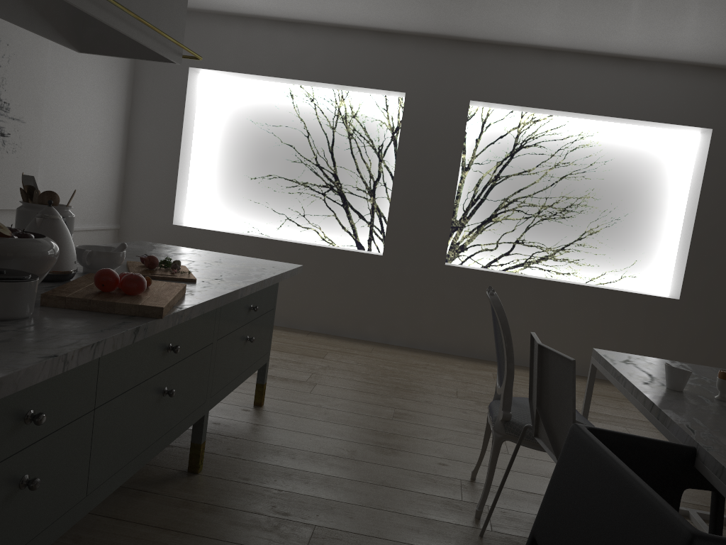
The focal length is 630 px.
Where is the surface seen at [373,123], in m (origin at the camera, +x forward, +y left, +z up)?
(5.26, -0.09, 1.25)

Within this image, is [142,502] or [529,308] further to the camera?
[529,308]

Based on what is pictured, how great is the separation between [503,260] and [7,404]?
4458mm

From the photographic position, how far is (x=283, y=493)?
2280 millimetres

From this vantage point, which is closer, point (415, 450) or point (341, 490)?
point (341, 490)

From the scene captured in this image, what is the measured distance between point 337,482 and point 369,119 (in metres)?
3.53

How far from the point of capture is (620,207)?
16.6 ft

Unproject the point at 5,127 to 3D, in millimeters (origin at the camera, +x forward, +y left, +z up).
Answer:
(3648, 2076, 841)

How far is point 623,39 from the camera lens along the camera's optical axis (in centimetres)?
416

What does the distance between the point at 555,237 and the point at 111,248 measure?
384 centimetres

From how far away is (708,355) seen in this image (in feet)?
15.4

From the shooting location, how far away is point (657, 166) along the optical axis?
5008 mm

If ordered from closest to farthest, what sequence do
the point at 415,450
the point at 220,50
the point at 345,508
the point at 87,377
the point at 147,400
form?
the point at 87,377, the point at 147,400, the point at 345,508, the point at 415,450, the point at 220,50

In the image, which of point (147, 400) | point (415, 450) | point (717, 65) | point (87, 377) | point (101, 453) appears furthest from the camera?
point (717, 65)

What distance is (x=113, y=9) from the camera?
1816mm

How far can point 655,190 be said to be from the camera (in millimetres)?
5026

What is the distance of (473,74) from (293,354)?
2.46 metres

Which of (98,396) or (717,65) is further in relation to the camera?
(717,65)

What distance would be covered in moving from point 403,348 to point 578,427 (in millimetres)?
3299

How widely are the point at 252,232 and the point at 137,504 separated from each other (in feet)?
11.8

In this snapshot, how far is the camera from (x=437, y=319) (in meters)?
4.93

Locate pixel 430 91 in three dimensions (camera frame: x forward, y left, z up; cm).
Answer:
(478, -51, 137)

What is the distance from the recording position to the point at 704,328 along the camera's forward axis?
469 cm
